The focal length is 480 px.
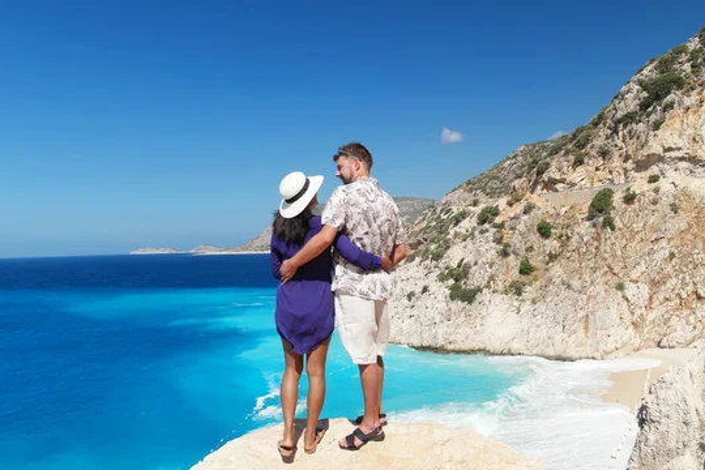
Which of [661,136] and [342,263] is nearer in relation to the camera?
[342,263]

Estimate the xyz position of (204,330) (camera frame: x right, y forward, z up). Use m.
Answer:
(-12.26, 39.64, -7.96)

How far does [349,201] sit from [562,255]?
24528 millimetres

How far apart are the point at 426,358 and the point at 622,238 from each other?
11.9 metres

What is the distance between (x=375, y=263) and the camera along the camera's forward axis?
365 centimetres

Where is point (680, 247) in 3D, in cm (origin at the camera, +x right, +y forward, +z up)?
(1595, 2269, -61)

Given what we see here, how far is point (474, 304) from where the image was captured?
1052 inches

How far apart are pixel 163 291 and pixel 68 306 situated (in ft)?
51.5

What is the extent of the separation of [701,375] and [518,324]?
845 inches

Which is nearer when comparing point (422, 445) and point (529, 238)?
point (422, 445)

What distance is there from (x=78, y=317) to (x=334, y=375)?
122 feet

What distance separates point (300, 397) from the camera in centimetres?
2034

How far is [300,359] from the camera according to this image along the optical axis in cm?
393

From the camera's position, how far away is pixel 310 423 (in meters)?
3.80

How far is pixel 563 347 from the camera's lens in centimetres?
2326

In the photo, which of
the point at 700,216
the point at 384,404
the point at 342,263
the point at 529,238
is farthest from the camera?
the point at 529,238

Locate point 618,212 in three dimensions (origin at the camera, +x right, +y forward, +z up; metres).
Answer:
(13.65, 24.10, 1.17)

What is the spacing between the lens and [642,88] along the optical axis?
28665 mm

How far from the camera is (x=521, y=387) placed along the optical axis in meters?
19.2

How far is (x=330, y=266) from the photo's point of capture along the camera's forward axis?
12.3 feet

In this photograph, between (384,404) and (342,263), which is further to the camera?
(384,404)

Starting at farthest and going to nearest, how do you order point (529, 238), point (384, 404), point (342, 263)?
point (529, 238) → point (384, 404) → point (342, 263)

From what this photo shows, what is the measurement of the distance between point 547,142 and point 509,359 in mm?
51693
